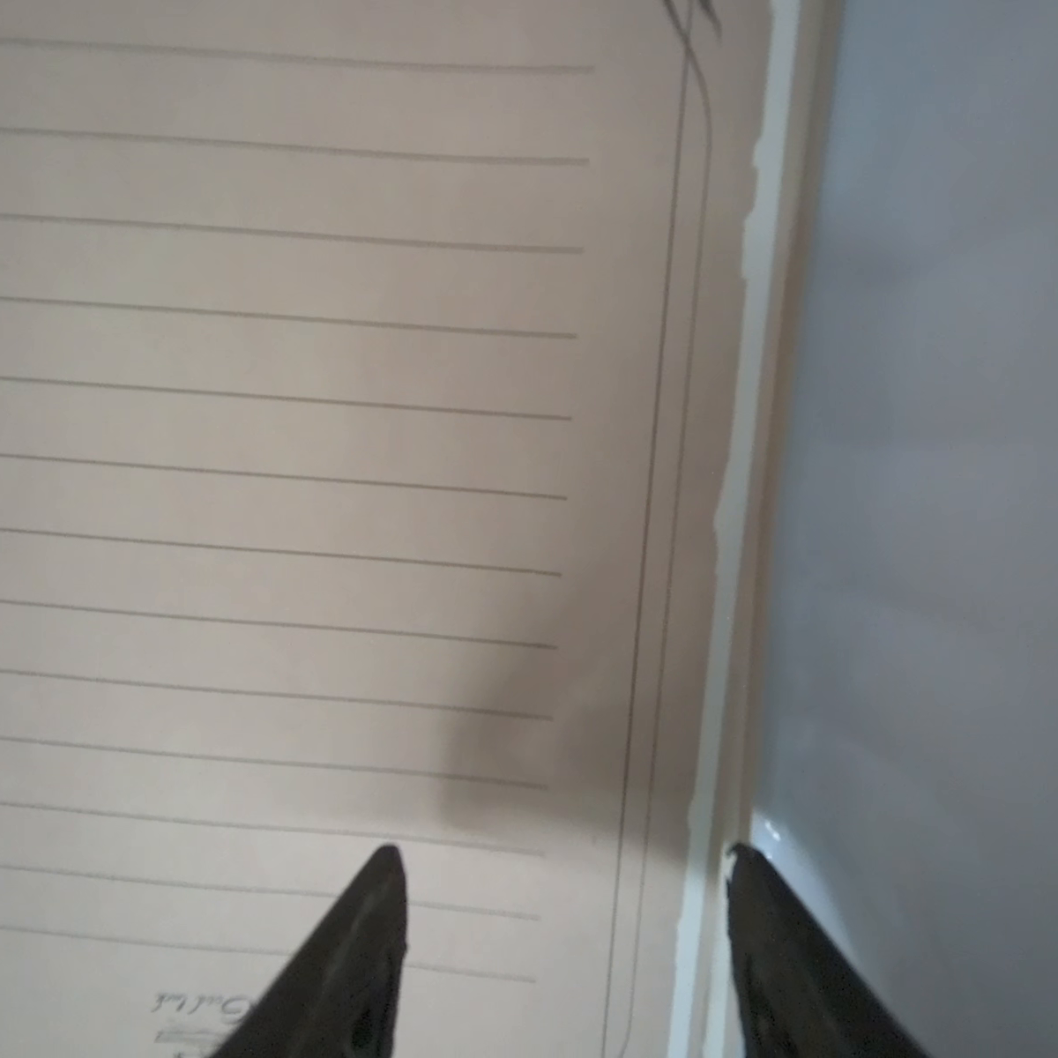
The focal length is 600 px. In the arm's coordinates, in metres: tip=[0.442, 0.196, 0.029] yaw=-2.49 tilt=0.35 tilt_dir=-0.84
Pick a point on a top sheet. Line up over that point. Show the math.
Top sheet: at (196, 460)
Spot straight below the gripper: (568, 836)
Gap right in the image ~ -0.061 m
Gap up in the image ~ 0.062 m
Image right, in the arm's axes = (cos(yaw), sin(yaw)) = (cos(-2.49), sin(-2.49)) = (-0.795, -0.606)
Image up, in the arm's axes = (-sin(yaw), cos(yaw)) = (0.606, -0.795)
Move = gap right * image right + gap up * image up = -0.061 * (-0.795, -0.606) + 0.062 * (0.606, -0.795) = (0.086, -0.012) m
Goal = tip + move = (0.442, 0.196) + (0.086, -0.012) = (0.528, 0.184) m
Distance to move = sqrt(0.086**2 + (-0.012)**2) = 0.087 m
Lined up before moving (within 0.02 m)? 0.087 >= 0.02, so no
